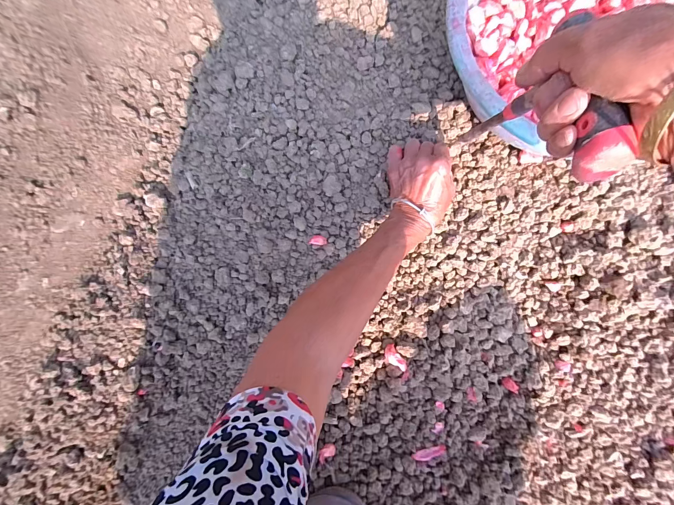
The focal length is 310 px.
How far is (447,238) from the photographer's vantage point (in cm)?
43.3

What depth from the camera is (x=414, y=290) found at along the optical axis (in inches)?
17.31

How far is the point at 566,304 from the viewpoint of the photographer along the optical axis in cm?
43.1

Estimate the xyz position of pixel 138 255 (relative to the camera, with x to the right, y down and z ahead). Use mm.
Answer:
(-302, 5, 475)

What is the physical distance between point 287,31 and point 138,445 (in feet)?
2.089

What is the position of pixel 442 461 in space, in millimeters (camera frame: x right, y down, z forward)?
(138, 275, 407)

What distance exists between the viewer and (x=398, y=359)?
41.4 centimetres

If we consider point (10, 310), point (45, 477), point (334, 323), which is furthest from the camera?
point (10, 310)

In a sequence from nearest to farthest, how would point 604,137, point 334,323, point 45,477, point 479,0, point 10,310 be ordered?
point 604,137, point 334,323, point 479,0, point 45,477, point 10,310

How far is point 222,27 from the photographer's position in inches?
21.56

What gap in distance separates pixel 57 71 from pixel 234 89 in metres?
0.301

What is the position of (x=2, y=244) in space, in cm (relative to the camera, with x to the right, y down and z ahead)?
(-55.0, -1.2, 51.3)

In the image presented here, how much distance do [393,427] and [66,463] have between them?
0.465m

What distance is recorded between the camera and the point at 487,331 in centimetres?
42.0

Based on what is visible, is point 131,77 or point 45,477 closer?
point 45,477

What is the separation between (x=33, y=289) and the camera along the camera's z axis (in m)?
0.503

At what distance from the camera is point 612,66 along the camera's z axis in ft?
0.509

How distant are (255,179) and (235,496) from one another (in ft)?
1.257

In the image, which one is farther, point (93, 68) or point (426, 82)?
point (93, 68)

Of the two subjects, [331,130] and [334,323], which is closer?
[334,323]

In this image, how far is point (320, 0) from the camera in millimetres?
467

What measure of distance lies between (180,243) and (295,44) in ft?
1.125

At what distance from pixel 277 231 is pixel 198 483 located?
329 mm
